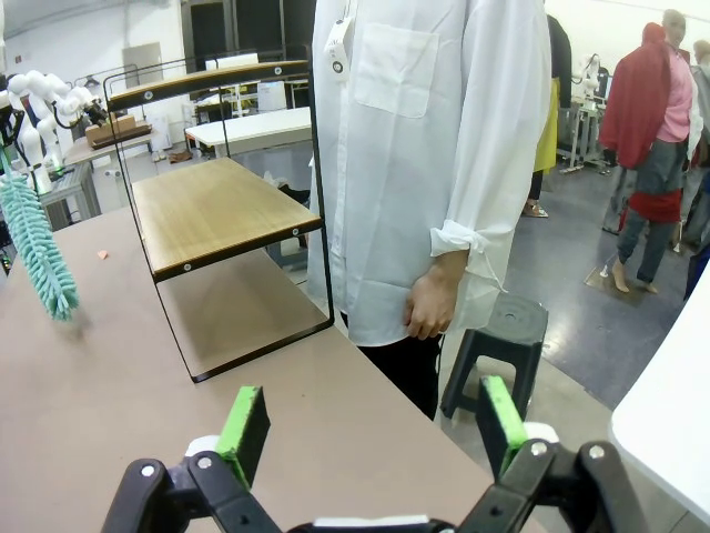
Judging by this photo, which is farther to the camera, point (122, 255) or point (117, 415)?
point (122, 255)

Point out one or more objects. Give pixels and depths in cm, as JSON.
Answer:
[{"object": "white coat", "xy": [433, 146], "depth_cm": 56.3}]

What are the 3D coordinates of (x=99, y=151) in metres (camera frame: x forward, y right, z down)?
(1.863, -1.453, -0.710)

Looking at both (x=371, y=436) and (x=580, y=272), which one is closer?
(x=371, y=436)

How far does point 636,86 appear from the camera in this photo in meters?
1.47

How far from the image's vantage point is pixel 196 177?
25.83 inches

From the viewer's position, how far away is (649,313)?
1769mm

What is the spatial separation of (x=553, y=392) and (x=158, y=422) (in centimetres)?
147.6

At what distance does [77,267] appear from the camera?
28.93 inches

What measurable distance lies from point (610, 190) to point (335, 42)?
3881mm

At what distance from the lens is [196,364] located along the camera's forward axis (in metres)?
0.50

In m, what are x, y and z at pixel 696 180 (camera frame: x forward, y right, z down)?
(2.030, 2.418, -0.685)

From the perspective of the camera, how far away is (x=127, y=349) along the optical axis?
51.9cm

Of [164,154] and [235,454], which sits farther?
[164,154]

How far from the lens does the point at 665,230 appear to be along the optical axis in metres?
1.70

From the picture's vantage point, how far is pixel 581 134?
3.77 metres

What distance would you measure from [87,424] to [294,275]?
190.4cm

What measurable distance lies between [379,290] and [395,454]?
37.1cm
